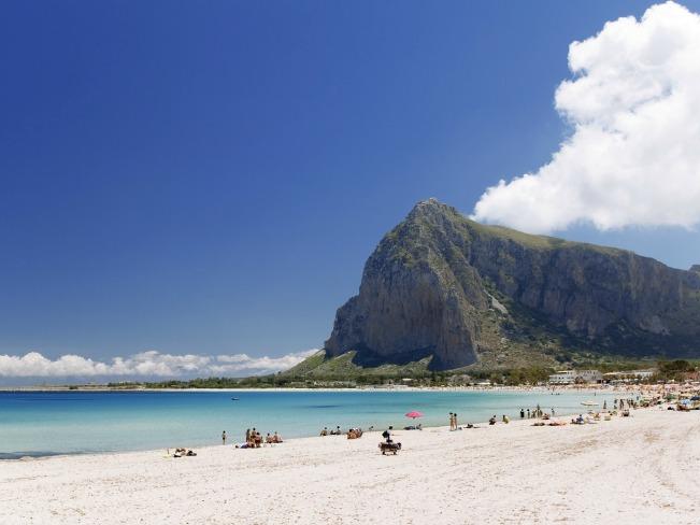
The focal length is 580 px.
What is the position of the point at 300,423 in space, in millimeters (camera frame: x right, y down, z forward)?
(-5234, 17115, 61040)

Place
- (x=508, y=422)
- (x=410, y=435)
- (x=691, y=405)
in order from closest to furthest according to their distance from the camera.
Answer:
(x=410, y=435)
(x=508, y=422)
(x=691, y=405)

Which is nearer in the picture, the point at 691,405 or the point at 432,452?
the point at 432,452

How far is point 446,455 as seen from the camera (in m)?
28.5

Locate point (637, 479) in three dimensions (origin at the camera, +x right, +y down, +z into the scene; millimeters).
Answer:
(9822, 7444, 19713)

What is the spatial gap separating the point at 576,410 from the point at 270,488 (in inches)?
2516

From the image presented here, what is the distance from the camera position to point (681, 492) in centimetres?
1710

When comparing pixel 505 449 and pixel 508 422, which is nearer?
pixel 505 449

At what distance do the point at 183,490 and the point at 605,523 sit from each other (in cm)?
1378

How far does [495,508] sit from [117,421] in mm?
63758

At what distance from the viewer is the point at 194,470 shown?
2559 cm

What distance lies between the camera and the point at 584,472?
21.4 meters

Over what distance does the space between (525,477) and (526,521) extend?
7184 millimetres

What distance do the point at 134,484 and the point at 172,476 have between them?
2293 mm

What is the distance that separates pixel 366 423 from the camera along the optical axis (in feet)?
191

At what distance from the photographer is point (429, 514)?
595 inches

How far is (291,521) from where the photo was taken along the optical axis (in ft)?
48.7

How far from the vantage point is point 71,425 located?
6300 cm

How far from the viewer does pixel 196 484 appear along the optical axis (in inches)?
846

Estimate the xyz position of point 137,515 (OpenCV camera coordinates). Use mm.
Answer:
(-5957, 7111, 16135)

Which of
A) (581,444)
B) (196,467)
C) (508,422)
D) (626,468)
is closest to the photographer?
(626,468)

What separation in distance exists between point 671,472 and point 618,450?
7.71m

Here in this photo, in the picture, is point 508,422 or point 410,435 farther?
point 508,422
